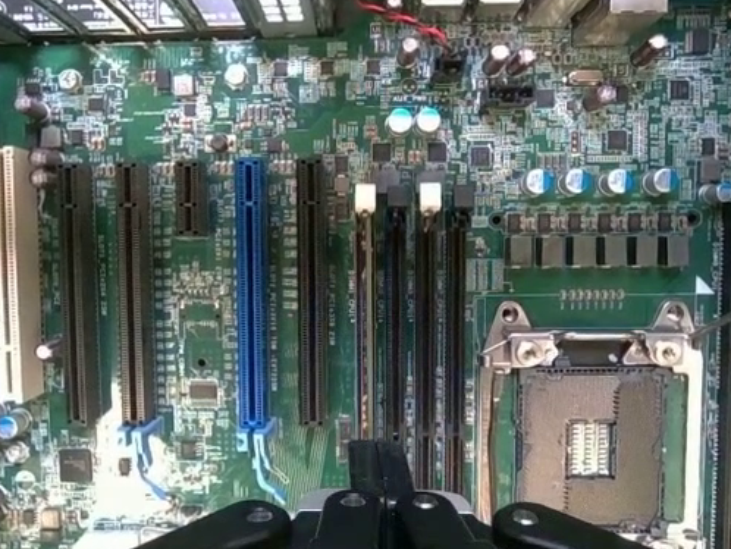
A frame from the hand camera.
### Quick one: depth of the surface at (486, 171), in cm?
19.9 cm.

### How far do you reckon the board at pixel (203, 128) is from the surface at (78, 281), in cm?
6.8 cm.

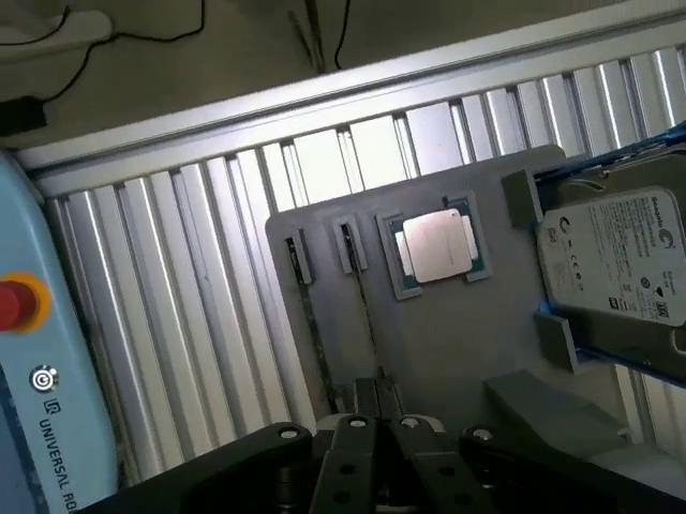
### Quick one: depth of the grey tray at pixel (450, 353), in cm?
28.4 cm.

### How far do you reckon the processor at pixel (437, 245) is from the ram at pixel (362, 306), in cm?
6.4 cm.

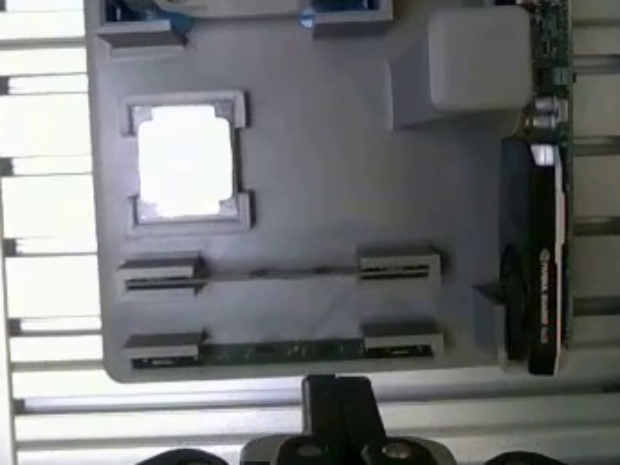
### Quick one: depth of the grey holder at pixel (303, 208), in cm?
33.7 cm.

### How far do you reckon the grey holder at pixel (303, 208) is from the ram at pixel (282, 352), in cm?
6.9 cm.

